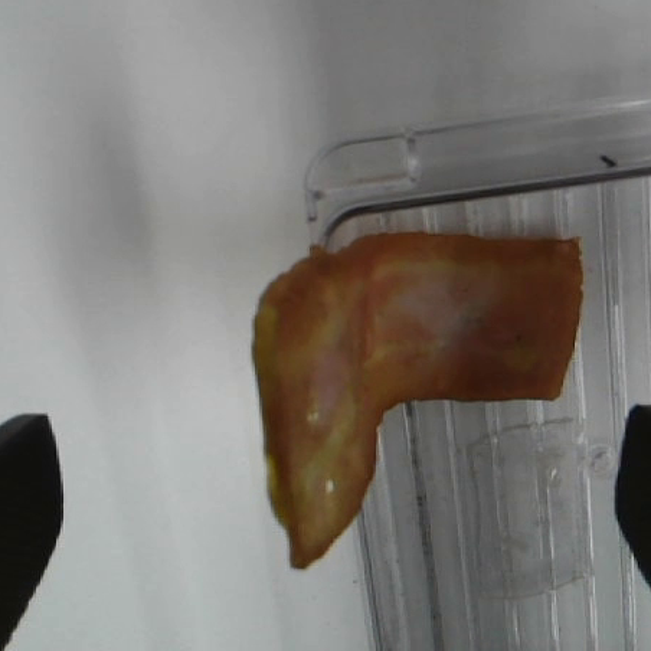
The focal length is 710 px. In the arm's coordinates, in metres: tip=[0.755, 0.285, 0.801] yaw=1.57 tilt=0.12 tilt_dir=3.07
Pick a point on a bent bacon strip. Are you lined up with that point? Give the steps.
Bent bacon strip: pixel (415, 334)
Going straight down, the gripper lands at: (338, 460)
Gap right in the image ~ 0.021 m
Gap up in the image ~ 0.002 m
Image right, in the arm's axes = (cos(yaw), sin(yaw)) = (cos(1.57), sin(1.57)) = (0.001, 1.000)
Image up, in the arm's axes = (-sin(yaw), cos(yaw)) = (-1.000, 0.001)
Move = gap right * image right + gap up * image up = 0.021 * (0.001, 1.000) + 0.002 * (-1.000, 0.001) = (-0.002, 0.021) m
Goal = tip + move = (0.755, 0.285) + (-0.002, 0.021) = (0.753, 0.306) m
Length of the move = sqrt((-0.002)**2 + 0.021**2) = 0.021 m
Lined up (within 0.02 m)? 0.021 >= 0.02, so no
